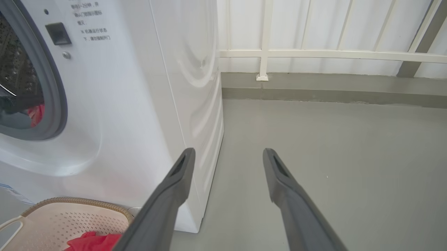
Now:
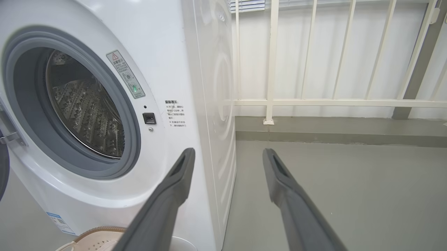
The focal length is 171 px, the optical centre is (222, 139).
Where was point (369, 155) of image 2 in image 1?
[371, 115]
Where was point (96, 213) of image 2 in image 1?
[44, 182]
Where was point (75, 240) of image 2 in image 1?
[23, 214]
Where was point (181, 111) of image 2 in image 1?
[95, 6]
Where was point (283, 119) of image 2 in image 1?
[278, 75]
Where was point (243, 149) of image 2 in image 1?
[232, 108]
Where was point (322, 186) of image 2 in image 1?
[318, 148]
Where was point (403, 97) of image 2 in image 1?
[416, 50]
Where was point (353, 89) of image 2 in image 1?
[361, 39]
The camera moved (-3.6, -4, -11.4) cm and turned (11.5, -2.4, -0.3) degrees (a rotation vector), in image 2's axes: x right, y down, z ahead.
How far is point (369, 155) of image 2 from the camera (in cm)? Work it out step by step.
In image 1: (371, 115)
Lens distortion: too large to triangulate
Depth by eye ~ 92.9 cm
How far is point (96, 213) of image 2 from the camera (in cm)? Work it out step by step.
In image 1: (44, 182)
Lens distortion: too large to triangulate
Depth by eye ~ 48.5 cm
